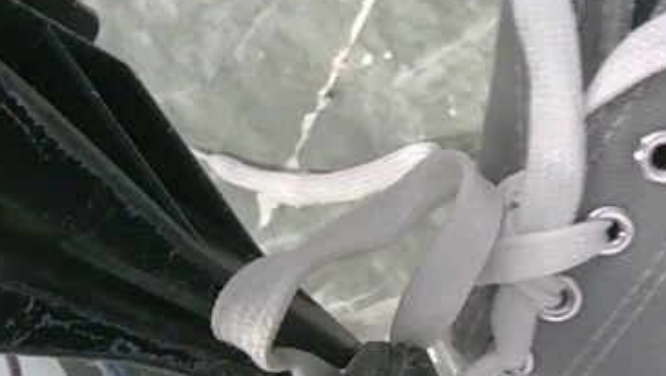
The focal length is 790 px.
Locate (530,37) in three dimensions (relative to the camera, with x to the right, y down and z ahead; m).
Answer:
(0.034, -0.026, 0.137)

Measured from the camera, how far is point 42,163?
10.9 centimetres

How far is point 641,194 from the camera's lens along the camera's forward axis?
0.14 metres

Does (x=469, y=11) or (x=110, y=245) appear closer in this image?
(x=110, y=245)

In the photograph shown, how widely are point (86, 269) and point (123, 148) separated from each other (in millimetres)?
25

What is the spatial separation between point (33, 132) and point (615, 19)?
9.2 centimetres

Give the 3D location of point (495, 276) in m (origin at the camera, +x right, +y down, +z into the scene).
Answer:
(0.030, 0.016, 0.141)

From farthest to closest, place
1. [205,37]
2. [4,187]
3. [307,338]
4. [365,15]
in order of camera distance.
[205,37], [365,15], [307,338], [4,187]

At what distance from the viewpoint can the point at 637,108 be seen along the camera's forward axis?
0.13 meters

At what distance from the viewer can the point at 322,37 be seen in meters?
0.26

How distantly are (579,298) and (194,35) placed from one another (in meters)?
0.21

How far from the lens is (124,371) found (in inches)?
17.24

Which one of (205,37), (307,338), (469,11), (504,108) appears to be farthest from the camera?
(205,37)

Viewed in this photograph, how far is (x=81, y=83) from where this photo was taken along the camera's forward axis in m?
0.14

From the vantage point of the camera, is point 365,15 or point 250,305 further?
point 365,15

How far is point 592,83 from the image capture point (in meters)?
0.13

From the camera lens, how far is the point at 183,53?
0.32 m

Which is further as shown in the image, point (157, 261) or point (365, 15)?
point (365, 15)

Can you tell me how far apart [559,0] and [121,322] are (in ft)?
0.29

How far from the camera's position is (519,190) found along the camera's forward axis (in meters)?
0.14

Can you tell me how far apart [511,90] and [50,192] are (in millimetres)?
90

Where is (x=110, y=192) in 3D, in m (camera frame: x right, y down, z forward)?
(-0.030, 0.001, 0.114)
